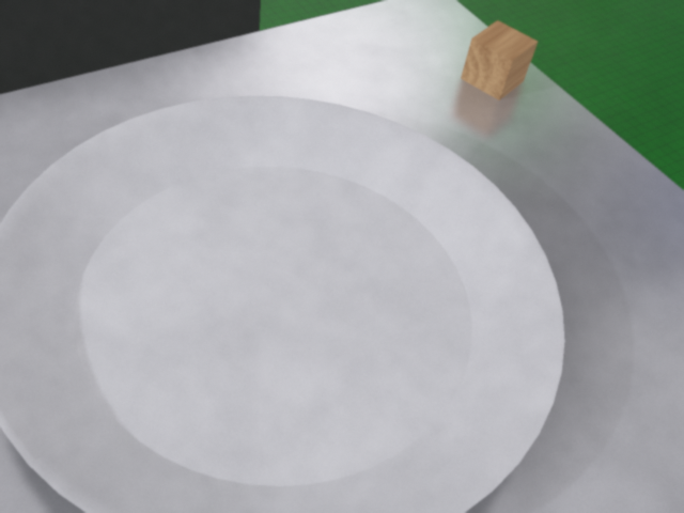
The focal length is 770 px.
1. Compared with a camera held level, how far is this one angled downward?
49°
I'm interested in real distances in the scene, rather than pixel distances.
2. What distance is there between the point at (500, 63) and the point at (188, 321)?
26.6 cm
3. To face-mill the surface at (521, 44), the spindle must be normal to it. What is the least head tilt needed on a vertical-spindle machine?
1°
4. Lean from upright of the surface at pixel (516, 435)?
61°
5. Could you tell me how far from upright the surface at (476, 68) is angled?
0°
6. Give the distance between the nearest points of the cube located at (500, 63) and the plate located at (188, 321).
9.2 cm
